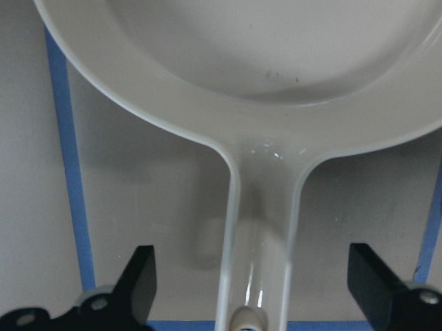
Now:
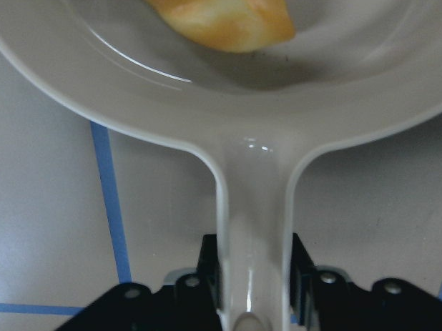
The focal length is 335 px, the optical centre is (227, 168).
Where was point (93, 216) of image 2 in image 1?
[56, 214]
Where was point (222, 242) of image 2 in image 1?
moved
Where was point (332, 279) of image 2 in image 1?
on the gripper
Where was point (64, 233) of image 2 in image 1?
[24, 232]
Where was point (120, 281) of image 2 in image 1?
[83, 286]
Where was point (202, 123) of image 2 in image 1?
[166, 103]
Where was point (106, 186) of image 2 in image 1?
[71, 180]
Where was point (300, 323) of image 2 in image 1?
on the gripper
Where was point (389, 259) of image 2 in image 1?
hidden
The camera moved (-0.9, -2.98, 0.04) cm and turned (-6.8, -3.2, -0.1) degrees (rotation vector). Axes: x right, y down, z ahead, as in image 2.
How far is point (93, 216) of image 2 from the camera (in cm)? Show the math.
In image 1: (56, 214)
Lens distortion: small
With the camera's turn undone = (56, 214) rotated by (6.8, 3.2, 0.1) degrees = (80, 173)
Parallax in y = 173 - 216 = -43 px
Pixels from centre = 173 - 168 = 5 px
Depth = (focal length * move down - pixels from centre * move ahead) / parallax = (335 * (-2.98) - 5 * 0.04) / (-43) = (-998.3 - 0.2) / (-43) = -998.5 / (-43) = 23.2 cm
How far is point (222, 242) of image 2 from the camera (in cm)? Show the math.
In image 1: it moved, so can't triangulate
Estimated depth: about 14.3 cm
